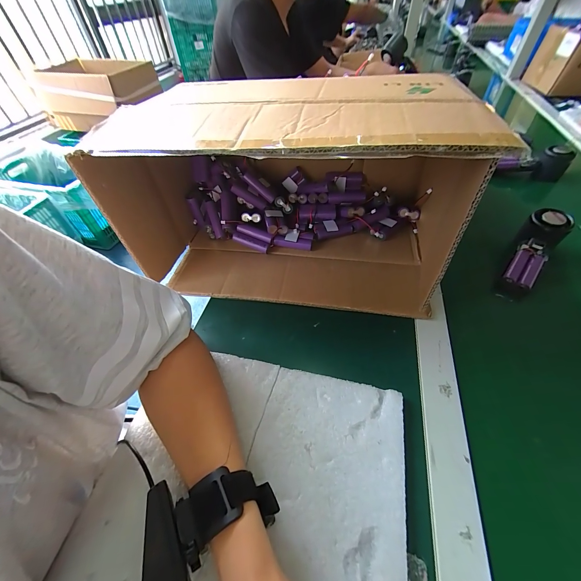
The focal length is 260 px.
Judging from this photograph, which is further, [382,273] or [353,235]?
[353,235]

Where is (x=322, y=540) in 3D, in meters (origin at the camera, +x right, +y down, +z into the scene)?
(0.027, 0.207, 0.219)

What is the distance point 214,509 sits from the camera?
0.188 m

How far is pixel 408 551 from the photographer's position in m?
0.219

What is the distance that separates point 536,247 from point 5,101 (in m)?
2.653

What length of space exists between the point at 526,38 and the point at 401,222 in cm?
126.4

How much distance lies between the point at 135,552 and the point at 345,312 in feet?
1.052

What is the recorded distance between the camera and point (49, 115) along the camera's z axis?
67.22 inches

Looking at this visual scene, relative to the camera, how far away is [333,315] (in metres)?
0.377

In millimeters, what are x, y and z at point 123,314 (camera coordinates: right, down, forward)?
(-128, 18, 203)

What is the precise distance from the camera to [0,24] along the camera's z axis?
57.15 inches

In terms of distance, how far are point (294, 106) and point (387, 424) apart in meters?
0.346

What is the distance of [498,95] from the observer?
1180 mm

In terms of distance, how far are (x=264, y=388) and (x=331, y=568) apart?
6.13 inches

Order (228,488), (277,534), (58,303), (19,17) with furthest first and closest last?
(19,17) > (277,534) > (228,488) > (58,303)

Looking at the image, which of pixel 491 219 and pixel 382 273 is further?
pixel 491 219

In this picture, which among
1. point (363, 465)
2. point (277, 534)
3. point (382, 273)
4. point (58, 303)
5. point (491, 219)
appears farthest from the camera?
point (491, 219)

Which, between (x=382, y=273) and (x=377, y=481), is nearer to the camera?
(x=377, y=481)

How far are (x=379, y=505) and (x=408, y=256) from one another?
0.338m

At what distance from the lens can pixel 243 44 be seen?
74.3 centimetres

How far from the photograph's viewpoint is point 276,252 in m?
0.460

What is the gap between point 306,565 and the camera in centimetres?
21.0

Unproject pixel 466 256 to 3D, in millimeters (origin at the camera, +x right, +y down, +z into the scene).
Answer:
(494, -94, 743)
